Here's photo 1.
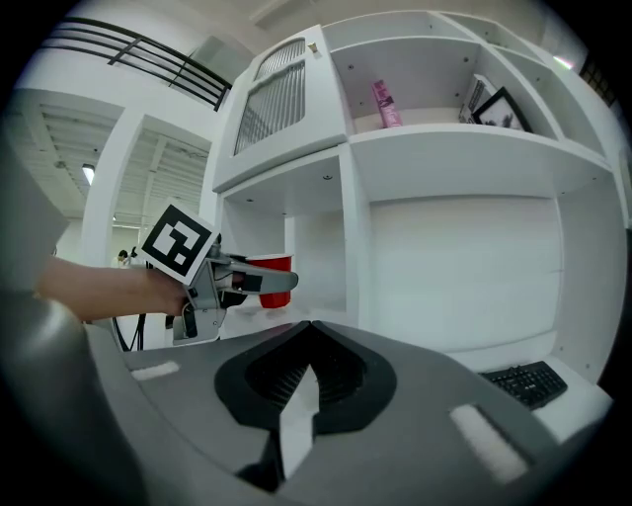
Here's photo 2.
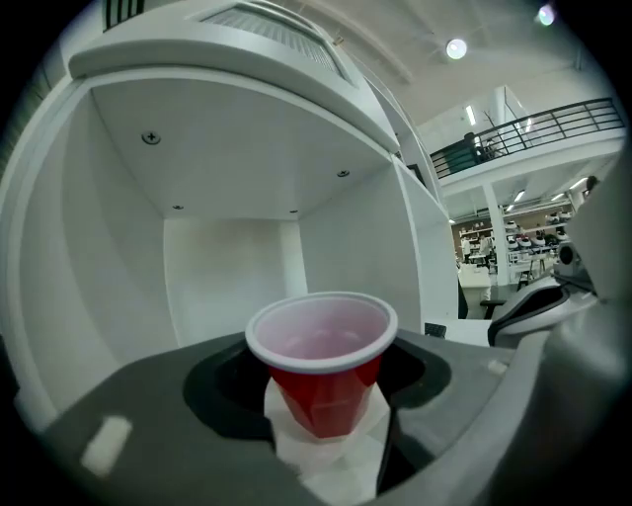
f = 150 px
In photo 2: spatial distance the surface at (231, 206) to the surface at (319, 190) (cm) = 12.7
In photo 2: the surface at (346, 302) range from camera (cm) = 8.7
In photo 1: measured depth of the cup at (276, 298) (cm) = 20.4
